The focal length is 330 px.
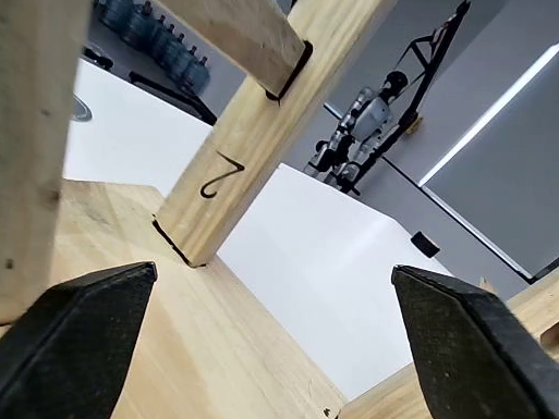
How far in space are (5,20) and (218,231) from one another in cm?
13.6

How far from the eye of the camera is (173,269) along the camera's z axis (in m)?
0.193

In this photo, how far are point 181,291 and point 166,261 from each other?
0.023m

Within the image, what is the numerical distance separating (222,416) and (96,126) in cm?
26.0

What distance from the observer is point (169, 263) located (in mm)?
196

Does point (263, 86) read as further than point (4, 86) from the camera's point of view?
Yes

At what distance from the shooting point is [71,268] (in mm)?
132

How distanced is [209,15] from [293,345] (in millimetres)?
186

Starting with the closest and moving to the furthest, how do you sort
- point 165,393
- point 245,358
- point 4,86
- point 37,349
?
point 37,349 → point 4,86 → point 165,393 → point 245,358

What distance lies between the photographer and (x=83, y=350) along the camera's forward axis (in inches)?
2.42

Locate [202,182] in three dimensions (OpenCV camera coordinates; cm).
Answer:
(-4.6, -1.6, 20.0)

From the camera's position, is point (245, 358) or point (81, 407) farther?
point (245, 358)

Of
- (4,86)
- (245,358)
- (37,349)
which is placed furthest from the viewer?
(245,358)

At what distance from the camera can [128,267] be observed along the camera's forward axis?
0.087 metres

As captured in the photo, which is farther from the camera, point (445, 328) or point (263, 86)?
point (263, 86)

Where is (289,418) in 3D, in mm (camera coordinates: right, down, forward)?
(5, 108, 160)

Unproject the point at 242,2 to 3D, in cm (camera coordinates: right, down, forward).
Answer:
(-1.4, -7.9, 13.8)

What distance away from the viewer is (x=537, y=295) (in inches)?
6.50

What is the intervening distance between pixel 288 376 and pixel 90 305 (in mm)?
149

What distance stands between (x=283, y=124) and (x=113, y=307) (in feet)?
0.444

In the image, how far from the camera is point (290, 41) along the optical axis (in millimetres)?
169

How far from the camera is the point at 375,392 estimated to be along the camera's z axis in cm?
17.6

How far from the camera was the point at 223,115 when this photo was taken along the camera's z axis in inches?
7.77
